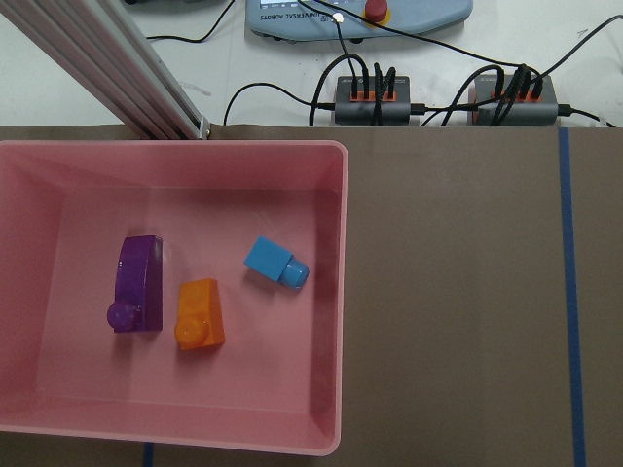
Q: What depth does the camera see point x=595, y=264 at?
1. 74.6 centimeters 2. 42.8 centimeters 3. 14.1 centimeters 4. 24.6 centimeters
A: 2
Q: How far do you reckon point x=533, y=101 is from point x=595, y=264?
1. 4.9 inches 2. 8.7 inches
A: 2
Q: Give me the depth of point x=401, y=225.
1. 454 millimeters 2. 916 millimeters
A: 1
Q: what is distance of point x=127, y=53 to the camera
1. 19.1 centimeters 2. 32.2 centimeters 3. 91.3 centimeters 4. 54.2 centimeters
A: 2
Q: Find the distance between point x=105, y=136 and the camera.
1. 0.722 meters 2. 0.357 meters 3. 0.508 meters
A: 3
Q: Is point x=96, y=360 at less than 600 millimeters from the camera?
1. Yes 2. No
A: 1
